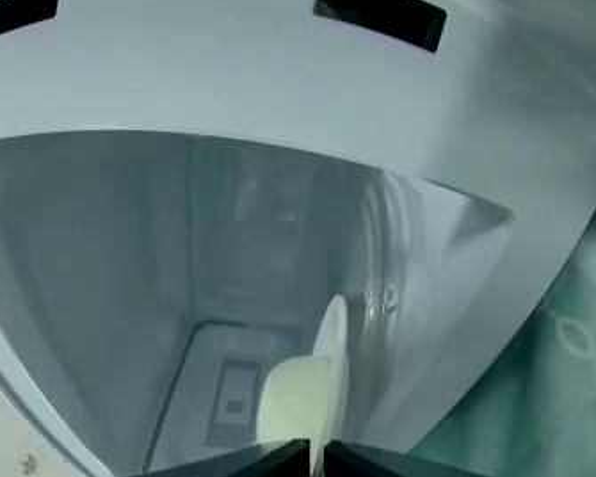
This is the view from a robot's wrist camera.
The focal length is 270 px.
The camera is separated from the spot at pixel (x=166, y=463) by 19.0 centimetres.
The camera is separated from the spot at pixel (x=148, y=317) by 26.9 centimetres.
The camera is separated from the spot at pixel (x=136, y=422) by 20.3 centimetres.
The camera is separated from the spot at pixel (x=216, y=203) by 32.0 centimetres.
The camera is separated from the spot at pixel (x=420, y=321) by 10.0 centimetres.
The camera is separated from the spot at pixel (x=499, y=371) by 9.4 centimetres.
